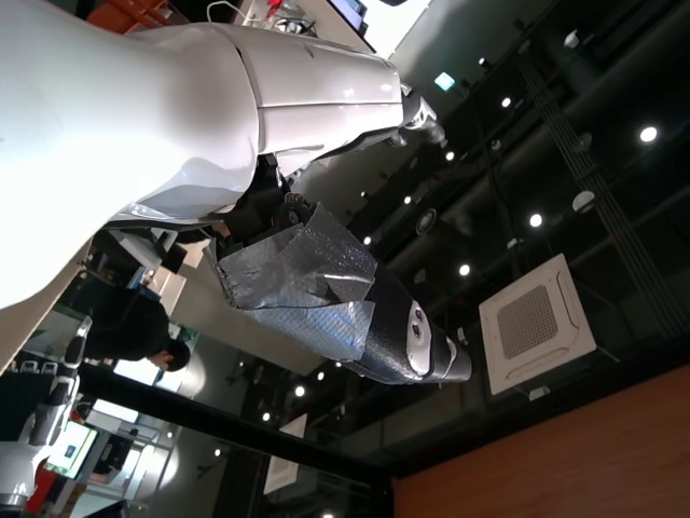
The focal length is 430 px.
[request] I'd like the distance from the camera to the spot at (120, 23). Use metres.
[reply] 1.26
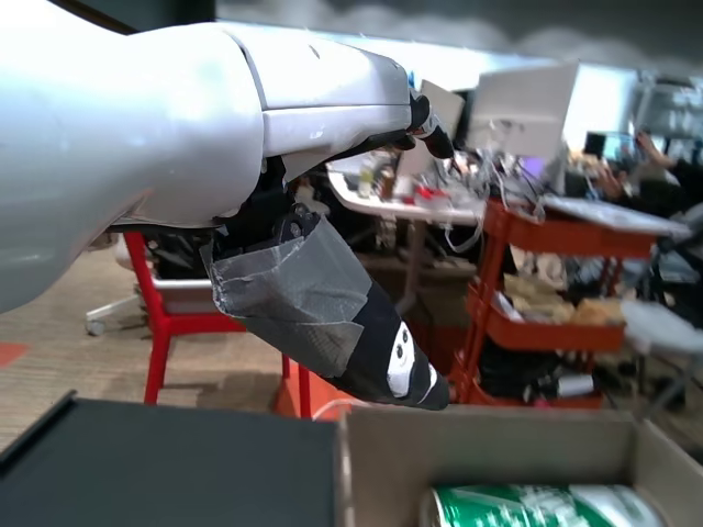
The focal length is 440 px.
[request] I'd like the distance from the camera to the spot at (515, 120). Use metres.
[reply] 1.64
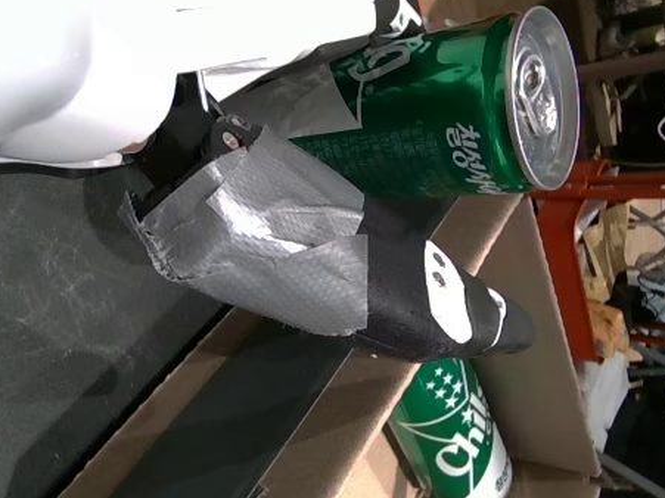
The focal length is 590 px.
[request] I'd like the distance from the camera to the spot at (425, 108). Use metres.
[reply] 0.17
